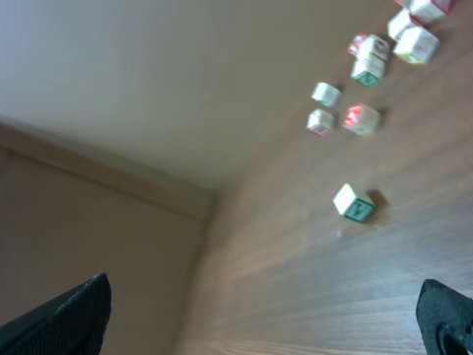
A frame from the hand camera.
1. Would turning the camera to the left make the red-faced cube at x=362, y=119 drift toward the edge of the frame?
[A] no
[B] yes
B
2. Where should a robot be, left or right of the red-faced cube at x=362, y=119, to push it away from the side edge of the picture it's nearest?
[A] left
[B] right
B
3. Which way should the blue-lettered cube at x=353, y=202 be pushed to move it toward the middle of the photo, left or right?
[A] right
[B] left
B
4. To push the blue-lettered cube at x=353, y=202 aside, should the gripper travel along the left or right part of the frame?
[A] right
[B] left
A
